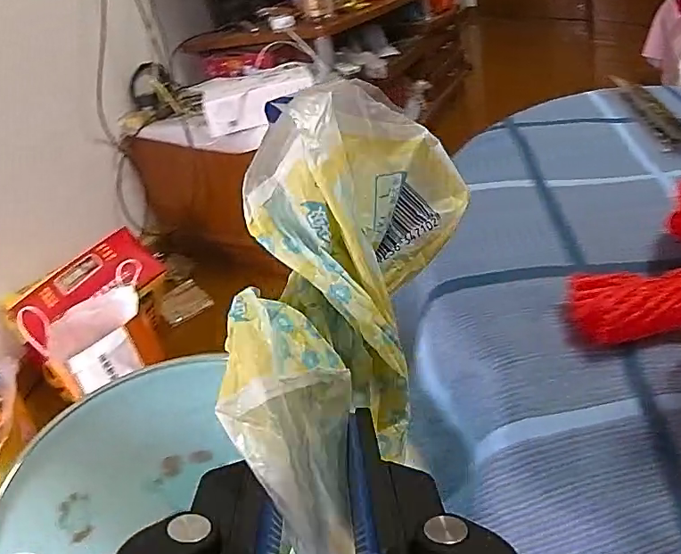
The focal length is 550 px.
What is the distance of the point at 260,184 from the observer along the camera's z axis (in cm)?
12.6

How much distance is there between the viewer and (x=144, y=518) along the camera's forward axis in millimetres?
328

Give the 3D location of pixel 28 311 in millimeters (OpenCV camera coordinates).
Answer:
(-646, 69, 1010)

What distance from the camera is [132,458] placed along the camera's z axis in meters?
0.311

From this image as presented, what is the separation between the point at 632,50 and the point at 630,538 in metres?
3.464

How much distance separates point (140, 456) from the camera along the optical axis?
31.4cm

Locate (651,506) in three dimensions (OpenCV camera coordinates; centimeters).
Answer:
(11.9, 8.6, 17.2)

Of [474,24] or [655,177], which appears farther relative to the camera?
[474,24]

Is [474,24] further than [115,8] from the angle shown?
Yes

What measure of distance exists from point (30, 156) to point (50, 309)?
0.389 meters

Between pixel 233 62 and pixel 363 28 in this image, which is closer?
pixel 233 62

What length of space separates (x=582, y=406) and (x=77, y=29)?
4.527ft

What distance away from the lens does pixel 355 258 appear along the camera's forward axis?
0.409 feet

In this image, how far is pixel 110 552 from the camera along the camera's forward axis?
29.9 cm

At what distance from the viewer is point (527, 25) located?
135.66 inches

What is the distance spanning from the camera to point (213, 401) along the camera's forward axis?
0.312 m

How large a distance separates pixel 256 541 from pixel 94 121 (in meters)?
1.406
